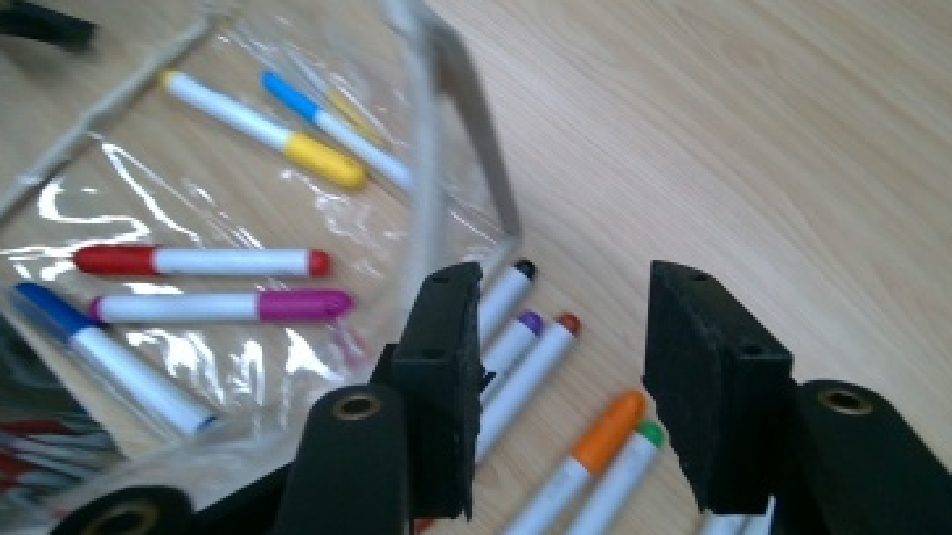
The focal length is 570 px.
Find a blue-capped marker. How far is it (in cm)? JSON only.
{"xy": [114, 363], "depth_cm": 28.1}
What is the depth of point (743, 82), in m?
0.359
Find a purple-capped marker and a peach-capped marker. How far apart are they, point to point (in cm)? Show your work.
Purple-capped marker: at (302, 305), depth ~ 28.9 cm
Peach-capped marker: at (596, 449), depth ~ 27.8 cm
Offset across the image ~ 16.3 cm
Depth offset = 28.9 - 27.8 = 1.1 cm
Straight-line distance = sqrt(offset across the image**2 + depth offset**2) = sqrt(16.3**2 + 1.1**2) = 16.3 cm
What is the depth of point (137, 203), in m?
0.319
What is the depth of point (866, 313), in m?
0.319
